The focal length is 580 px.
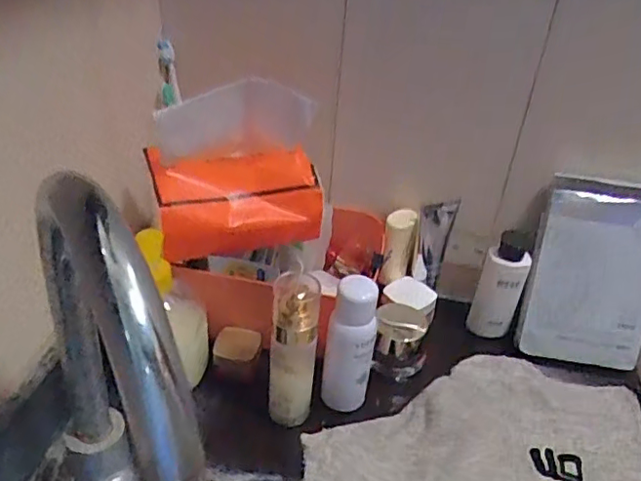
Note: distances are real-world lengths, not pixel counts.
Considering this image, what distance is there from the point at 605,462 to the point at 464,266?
0.261 metres

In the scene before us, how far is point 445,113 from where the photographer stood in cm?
50.9

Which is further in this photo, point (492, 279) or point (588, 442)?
point (492, 279)

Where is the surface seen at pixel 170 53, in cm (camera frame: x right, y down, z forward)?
(-16.2, -20.2, 62.7)

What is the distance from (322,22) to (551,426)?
432 millimetres

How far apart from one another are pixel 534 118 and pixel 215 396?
16.33 inches

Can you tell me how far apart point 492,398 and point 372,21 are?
0.392m

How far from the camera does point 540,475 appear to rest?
20.03 inches

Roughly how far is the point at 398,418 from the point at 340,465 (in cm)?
9.1

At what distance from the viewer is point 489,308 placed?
2.101ft

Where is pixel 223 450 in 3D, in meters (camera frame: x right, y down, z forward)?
(-0.085, 0.185, 0.510)

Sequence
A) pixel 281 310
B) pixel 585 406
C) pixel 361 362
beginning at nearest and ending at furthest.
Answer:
pixel 281 310
pixel 361 362
pixel 585 406

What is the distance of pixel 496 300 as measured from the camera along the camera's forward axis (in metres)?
0.630

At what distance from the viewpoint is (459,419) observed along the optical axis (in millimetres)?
527

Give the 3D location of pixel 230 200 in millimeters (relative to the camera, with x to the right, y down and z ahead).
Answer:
(-83, -37, 534)

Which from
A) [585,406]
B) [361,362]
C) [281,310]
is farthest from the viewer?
[585,406]

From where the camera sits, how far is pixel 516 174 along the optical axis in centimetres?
61.0

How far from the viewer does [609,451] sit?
53.9 centimetres

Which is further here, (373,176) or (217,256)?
(373,176)

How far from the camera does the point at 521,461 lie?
0.518m

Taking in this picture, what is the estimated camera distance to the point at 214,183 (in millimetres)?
537

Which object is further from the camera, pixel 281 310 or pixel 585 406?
pixel 585 406

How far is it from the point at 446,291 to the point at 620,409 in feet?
0.762
